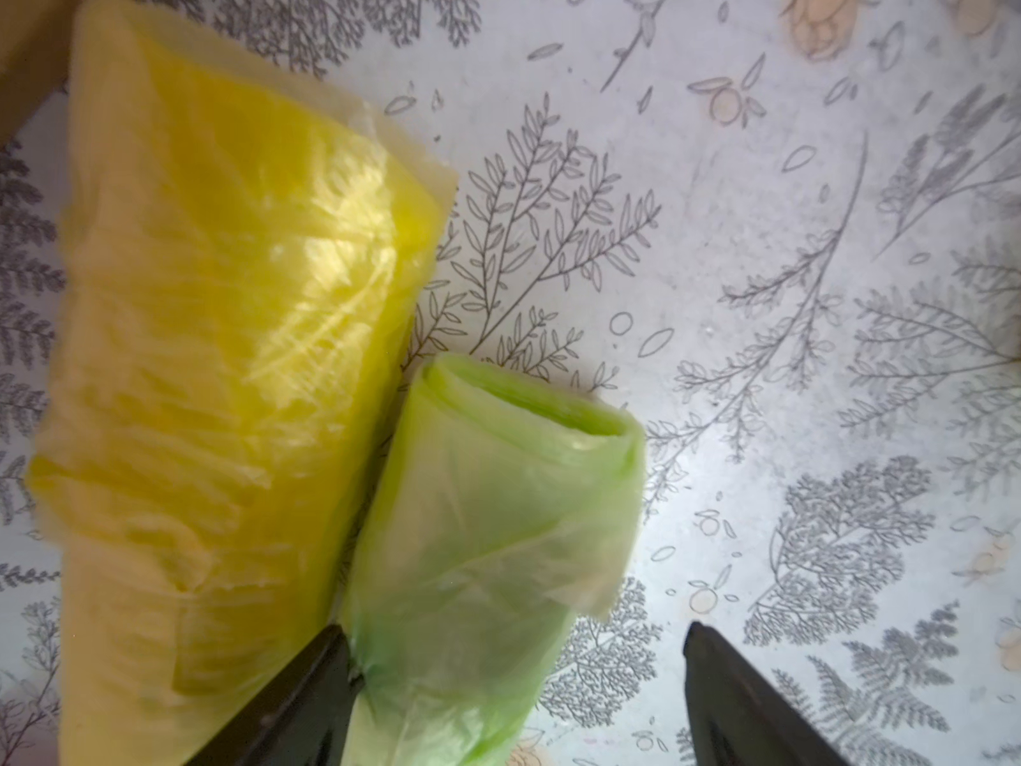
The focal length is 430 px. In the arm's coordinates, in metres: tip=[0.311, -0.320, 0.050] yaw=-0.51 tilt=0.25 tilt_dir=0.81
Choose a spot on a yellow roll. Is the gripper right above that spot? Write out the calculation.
Yellow roll: pixel (226, 333)
Going straight down, the gripper lands at: (518, 547)
Offset right in the picture ≈ -0.052 m
Offset up in the picture ≈ 0.065 m
Picture right, in the arm's axes = (cos(yaw), sin(yaw)) = (cos(-0.51), sin(-0.51)) = (0.873, -0.488)
Picture up, in the arm's axes = (-sin(yaw), cos(yaw)) = (0.488, 0.873)
Move = offset right × picture right + offset up × picture up = -0.052 × (0.873, -0.488) + 0.065 × (0.488, 0.873) = (-0.014, 0.082) m
New position = tip + move = (0.311, -0.320) + (-0.014, 0.082) = (0.297, -0.238) m
Length of the move = √((-0.014)² + 0.082²) = 0.083 m
Lined up (within 0.02 m)? 0.083 ≥ 0.02, so no
